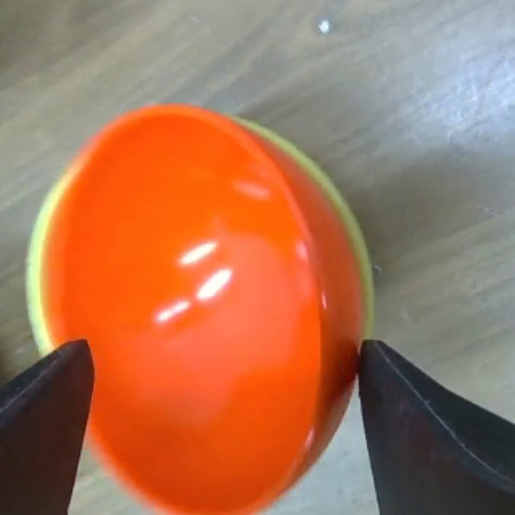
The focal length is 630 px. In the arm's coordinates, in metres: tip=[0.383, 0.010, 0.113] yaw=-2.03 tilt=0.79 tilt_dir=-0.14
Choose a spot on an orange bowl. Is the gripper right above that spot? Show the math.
Orange bowl: pixel (197, 247)
Going straight down, the gripper lands at: (259, 330)
Error right in the image ≈ -0.020 m
Error up in the image ≈ 0.022 m
Image right, in the arm's axes = (cos(yaw), sin(yaw)) = (cos(-2.03), sin(-2.03)) = (-0.443, -0.896)
Image up, in the arm's axes = (-sin(yaw), cos(yaw)) = (0.896, -0.443)
Move = error right × image right + error up × image up = -0.020 × (-0.443, -0.896) + 0.022 × (0.896, -0.443) = (0.029, 0.008) m
Target = tip + move = (0.383, 0.010) + (0.029, 0.008) = (0.412, 0.018) m
Distance to move = √(0.029² + 0.008²) = 0.030 m
Lined up (within 0.02 m)? 0.030 ≥ 0.02, so no
